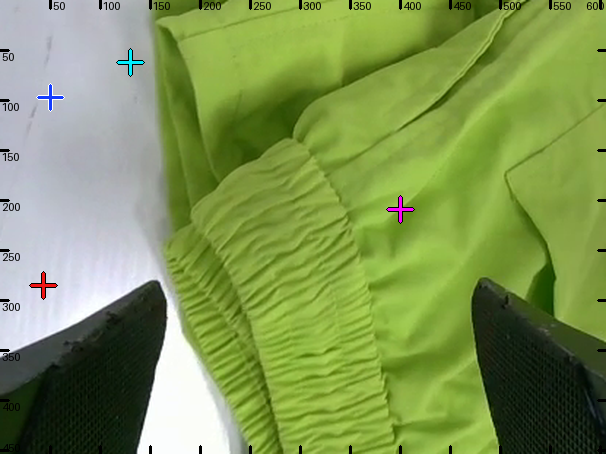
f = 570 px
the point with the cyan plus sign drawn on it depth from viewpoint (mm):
215
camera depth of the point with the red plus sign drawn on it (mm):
211
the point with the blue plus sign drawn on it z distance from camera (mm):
205
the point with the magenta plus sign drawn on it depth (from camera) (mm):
210
